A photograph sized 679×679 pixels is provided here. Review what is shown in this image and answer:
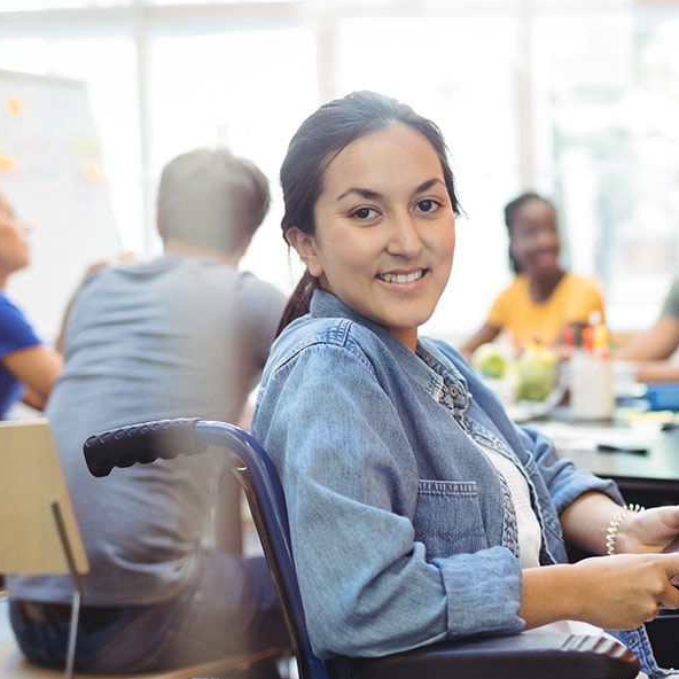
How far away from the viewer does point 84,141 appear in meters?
3.70

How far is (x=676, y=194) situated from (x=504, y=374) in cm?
303

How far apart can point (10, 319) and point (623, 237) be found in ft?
12.2

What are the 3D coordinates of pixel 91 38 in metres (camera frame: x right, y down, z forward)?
(-0.52, -0.63, 2.32)

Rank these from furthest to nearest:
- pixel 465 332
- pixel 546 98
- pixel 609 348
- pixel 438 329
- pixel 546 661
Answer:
pixel 546 98, pixel 465 332, pixel 609 348, pixel 438 329, pixel 546 661

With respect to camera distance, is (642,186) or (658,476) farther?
(642,186)

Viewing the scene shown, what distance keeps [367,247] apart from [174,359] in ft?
2.60

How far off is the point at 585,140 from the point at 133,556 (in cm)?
394

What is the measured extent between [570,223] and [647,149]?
0.49 m

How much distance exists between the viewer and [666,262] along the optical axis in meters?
5.00

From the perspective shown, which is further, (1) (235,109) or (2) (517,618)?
(1) (235,109)

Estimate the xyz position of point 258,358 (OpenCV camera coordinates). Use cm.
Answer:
(-13, 3, 170)

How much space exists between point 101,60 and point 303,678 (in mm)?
2035

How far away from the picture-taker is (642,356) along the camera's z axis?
269cm

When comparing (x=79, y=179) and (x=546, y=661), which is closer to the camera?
(x=546, y=661)

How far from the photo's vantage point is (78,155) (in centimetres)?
371

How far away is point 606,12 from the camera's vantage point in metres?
4.70

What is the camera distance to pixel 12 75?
3348mm

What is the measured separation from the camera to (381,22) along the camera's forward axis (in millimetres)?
2150

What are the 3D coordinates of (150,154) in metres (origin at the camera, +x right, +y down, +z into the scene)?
(-0.47, -0.46, 2.74)

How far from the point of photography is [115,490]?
62.4 inches

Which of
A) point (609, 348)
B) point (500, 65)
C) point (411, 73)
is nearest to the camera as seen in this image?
point (411, 73)

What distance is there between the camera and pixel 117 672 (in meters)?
1.48
